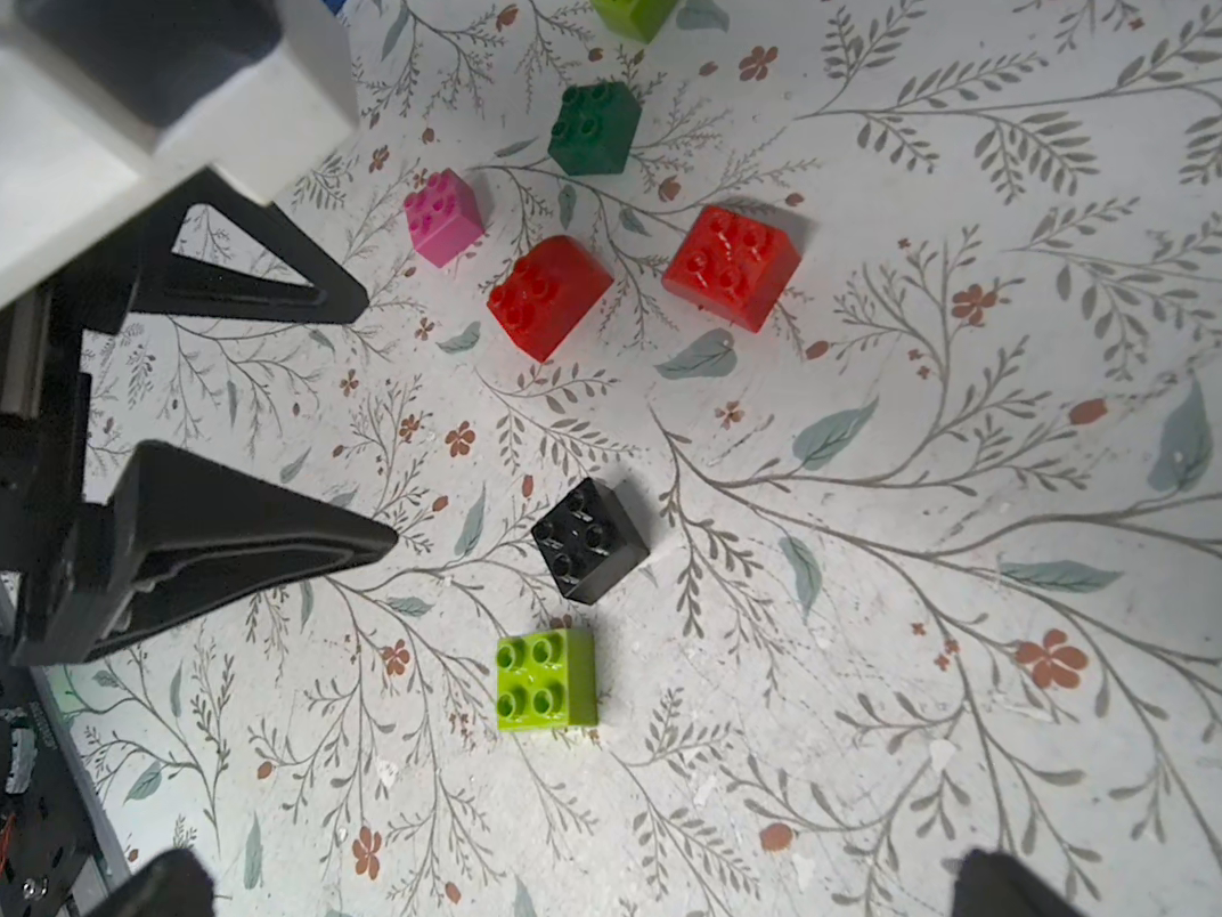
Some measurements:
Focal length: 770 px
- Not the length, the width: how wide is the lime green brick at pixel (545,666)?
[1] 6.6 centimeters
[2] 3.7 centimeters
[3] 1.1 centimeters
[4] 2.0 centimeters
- 2
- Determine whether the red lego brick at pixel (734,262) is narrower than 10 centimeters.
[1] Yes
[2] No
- 1
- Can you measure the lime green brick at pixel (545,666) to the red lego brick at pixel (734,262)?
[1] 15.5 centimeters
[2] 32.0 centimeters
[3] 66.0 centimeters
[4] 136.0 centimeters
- 1
